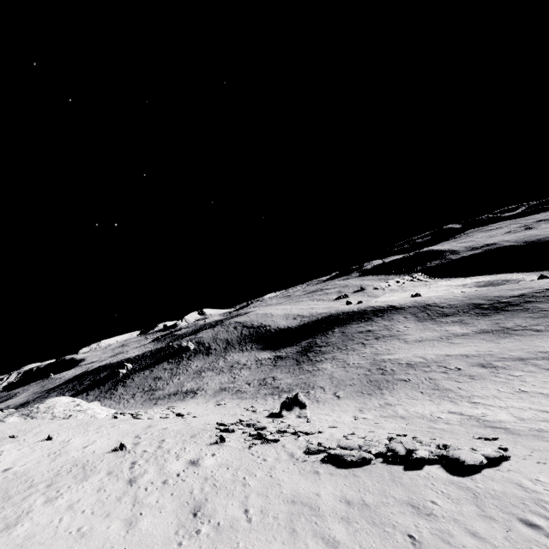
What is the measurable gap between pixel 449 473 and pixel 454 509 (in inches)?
103

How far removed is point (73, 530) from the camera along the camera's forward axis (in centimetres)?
1084

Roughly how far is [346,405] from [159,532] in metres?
23.9

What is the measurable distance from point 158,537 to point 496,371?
3331 centimetres

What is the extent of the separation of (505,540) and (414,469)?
459cm

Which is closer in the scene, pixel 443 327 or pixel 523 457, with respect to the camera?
pixel 523 457

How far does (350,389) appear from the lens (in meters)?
34.6

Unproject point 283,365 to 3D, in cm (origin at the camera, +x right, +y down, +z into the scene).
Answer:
(204, 2064, 6203)

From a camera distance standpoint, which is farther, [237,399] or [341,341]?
[341,341]

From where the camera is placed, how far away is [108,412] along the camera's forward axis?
1539 inches

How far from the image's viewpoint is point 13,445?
20.6 meters

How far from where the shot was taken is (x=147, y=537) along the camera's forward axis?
10.2 meters

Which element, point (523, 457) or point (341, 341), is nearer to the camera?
point (523, 457)

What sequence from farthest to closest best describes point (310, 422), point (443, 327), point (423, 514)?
point (443, 327)
point (310, 422)
point (423, 514)

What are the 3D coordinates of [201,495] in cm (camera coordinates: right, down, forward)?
(-337, 1015, 1261)

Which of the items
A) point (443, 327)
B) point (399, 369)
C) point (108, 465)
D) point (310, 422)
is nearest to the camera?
point (108, 465)

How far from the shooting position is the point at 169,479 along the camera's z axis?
1427cm

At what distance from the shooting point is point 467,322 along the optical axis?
5403 cm

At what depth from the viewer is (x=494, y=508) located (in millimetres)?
9930

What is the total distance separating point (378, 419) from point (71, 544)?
2223 centimetres

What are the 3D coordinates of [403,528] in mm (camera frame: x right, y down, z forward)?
(4461, 8788, 9484)

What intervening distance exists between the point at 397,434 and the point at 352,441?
4.13 m

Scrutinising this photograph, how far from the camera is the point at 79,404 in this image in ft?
110
